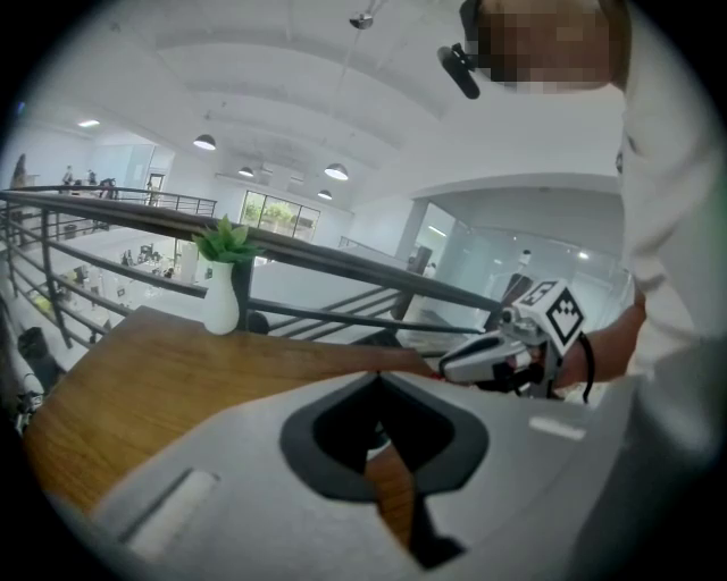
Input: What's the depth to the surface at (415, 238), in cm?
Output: It's roughly 347.2 centimetres from the lens.
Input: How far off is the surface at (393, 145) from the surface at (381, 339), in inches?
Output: Approximately 168.5 inches.
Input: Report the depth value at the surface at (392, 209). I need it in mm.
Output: The camera is 3921 millimetres from the surface at (392, 209).
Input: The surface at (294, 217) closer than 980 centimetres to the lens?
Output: yes
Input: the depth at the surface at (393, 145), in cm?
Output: Estimated at 336.8 centimetres.
